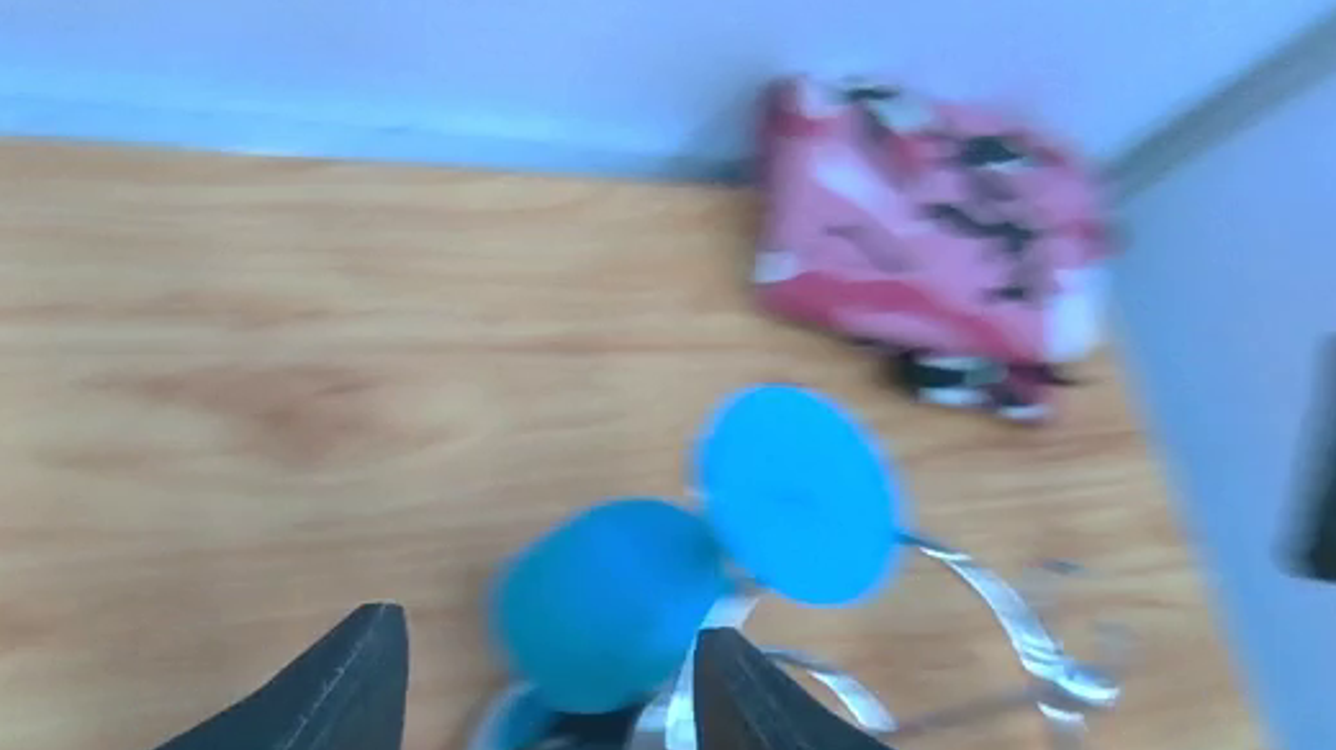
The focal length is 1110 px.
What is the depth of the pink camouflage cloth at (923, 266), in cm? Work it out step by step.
Real size ≈ 19.3 cm
Edges: (901, 379), (956, 105)
Apparent size = √((956 - 901)² + (379 - 105)²) = 279 px
Distance = focal length · real size / apparent size = 1110 · 19.3 / 279 = 76.8 cm
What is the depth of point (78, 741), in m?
0.456
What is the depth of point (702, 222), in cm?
72.3
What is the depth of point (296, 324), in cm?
56.5
